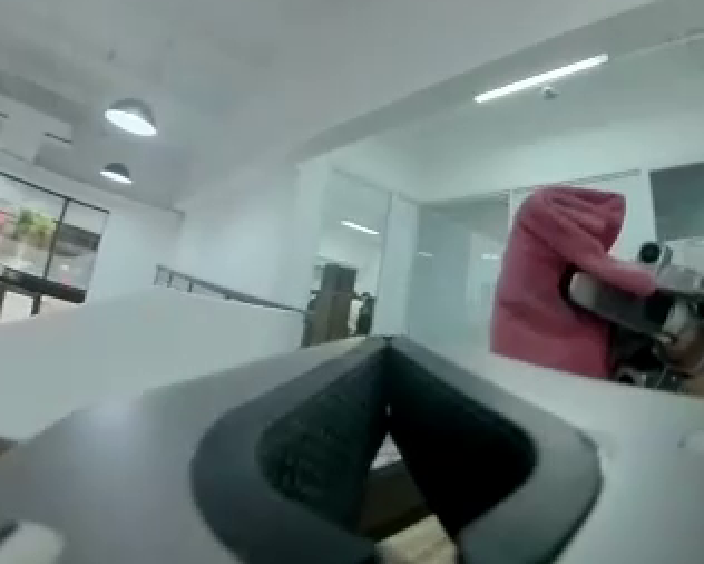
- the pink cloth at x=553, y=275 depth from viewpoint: 0.18 meters.
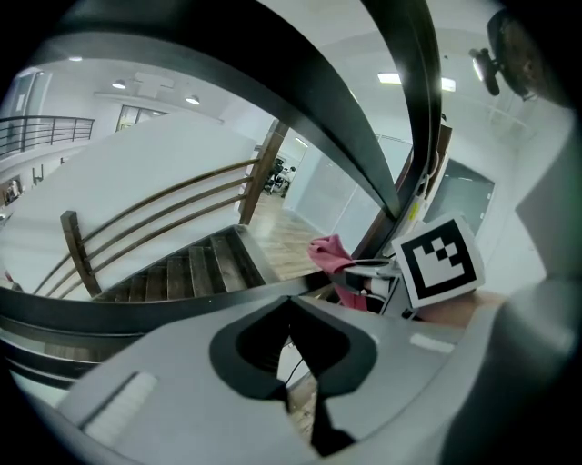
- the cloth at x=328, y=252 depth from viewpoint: 0.20 meters.
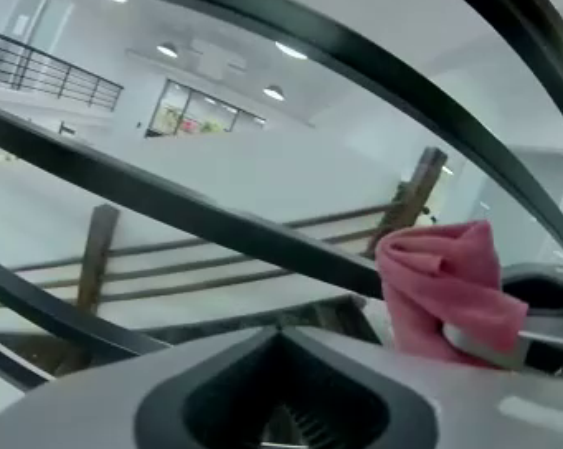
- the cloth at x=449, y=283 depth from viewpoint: 0.12 meters.
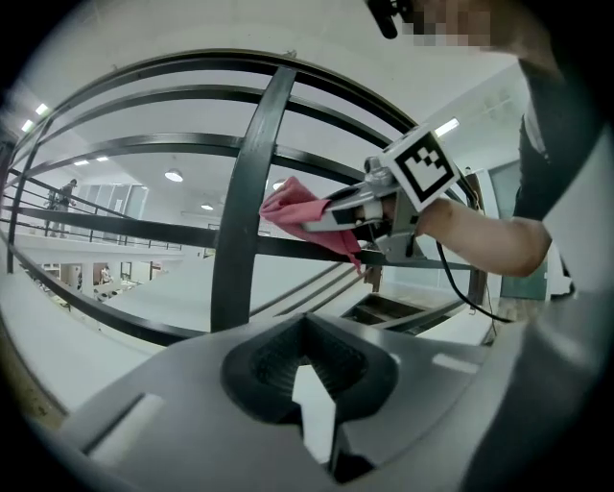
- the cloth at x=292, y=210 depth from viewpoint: 0.18 meters.
